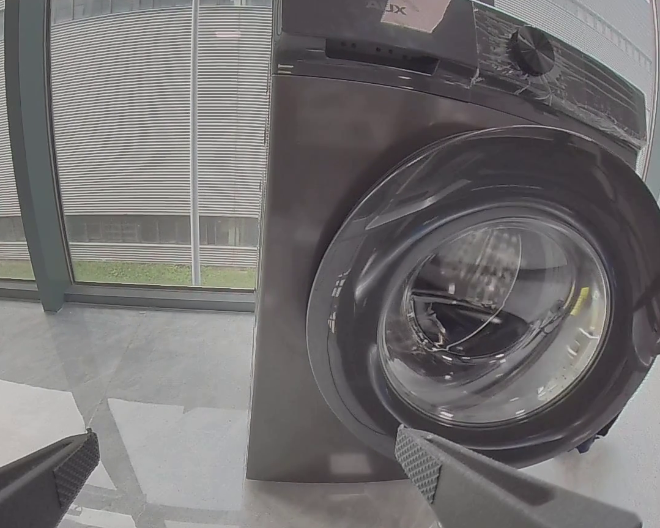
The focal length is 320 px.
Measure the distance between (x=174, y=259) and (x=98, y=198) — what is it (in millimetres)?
370

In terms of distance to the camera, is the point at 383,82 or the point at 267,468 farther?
the point at 267,468

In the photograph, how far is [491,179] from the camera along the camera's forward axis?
0.383 m

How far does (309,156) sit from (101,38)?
101.8 cm

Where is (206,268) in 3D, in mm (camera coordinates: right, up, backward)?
(-461, -17, -1138)

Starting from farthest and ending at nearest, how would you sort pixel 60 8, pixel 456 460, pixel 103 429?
pixel 60 8 → pixel 103 429 → pixel 456 460

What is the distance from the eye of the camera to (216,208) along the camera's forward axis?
105.6cm

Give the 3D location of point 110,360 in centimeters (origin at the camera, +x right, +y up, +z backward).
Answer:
(-64.6, -29.7, -77.9)

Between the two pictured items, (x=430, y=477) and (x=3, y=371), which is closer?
(x=430, y=477)

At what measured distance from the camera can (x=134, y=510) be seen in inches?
16.95

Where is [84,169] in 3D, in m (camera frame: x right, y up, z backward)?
(-0.843, 0.353, -0.882)

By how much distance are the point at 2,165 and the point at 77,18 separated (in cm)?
61.6

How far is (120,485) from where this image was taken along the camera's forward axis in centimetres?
46.6

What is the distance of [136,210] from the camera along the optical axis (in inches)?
38.96

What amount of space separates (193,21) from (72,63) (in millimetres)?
443

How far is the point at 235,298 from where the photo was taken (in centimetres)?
115.4

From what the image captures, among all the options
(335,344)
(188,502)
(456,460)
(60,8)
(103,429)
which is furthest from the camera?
(60,8)

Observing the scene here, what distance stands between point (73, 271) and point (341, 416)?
120.0cm

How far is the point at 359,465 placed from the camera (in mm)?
579

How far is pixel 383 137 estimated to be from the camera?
337 millimetres

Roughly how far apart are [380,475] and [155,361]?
688 mm

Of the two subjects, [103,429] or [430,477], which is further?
[103,429]

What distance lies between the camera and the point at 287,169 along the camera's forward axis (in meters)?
0.335
